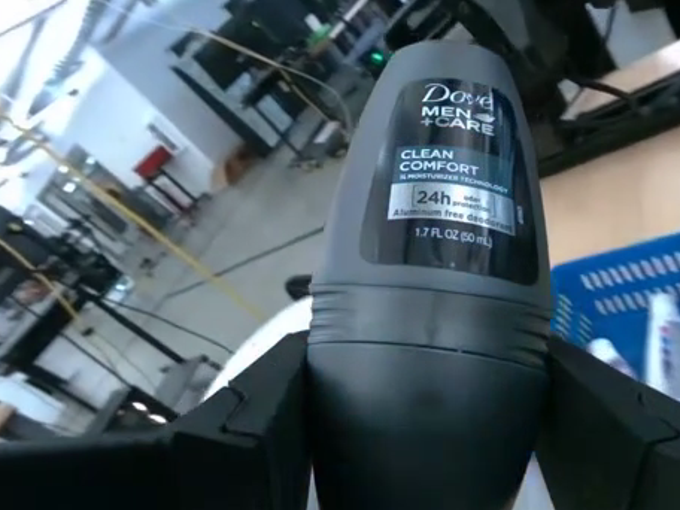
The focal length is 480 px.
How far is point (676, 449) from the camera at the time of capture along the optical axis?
54 mm

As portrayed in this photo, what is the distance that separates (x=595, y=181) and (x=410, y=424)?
486 millimetres

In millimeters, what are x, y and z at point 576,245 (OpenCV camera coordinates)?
(220, -9, 433)

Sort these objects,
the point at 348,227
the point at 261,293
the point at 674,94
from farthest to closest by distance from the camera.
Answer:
the point at 261,293
the point at 674,94
the point at 348,227

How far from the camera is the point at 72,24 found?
4465 mm

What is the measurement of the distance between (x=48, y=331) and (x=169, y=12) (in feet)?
11.36

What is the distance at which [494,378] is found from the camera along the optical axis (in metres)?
0.08

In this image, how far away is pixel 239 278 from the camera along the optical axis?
4108 mm

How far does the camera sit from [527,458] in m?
0.08

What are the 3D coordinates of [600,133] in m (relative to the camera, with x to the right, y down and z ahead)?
(0.274, -0.128, 0.488)

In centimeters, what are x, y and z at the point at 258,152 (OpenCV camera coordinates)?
(-98.2, -124.8, 600.5)

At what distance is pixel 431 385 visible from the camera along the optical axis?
7.5 centimetres

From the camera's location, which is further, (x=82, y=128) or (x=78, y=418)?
(x=82, y=128)

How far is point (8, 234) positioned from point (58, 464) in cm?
304.1

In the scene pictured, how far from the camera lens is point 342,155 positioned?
178.02 inches

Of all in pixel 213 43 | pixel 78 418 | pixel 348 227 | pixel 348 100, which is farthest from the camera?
pixel 348 100

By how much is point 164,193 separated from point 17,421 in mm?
3332

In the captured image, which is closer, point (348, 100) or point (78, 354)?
point (78, 354)

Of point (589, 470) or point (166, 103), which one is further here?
point (166, 103)

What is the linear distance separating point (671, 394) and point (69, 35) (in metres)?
5.35

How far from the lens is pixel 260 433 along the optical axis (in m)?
0.06

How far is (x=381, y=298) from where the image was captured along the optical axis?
3.19 inches

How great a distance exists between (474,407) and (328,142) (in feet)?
15.99
